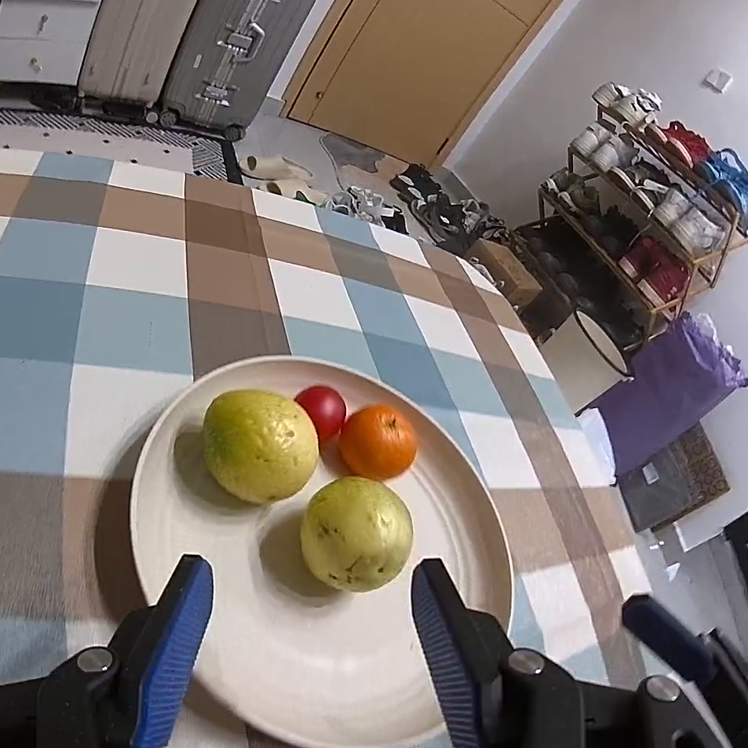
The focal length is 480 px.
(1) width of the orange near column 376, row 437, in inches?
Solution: About 1.8 inches, judging by the image.
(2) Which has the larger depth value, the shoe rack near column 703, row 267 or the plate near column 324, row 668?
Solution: The shoe rack is further away.
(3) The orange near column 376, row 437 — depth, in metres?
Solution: The camera is 0.280 metres from the orange near column 376, row 437.
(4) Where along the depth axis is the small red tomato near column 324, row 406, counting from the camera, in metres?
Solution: Maybe 0.282 metres.
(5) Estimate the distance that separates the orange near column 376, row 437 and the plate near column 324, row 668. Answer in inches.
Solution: Best guess: 5.2 inches.
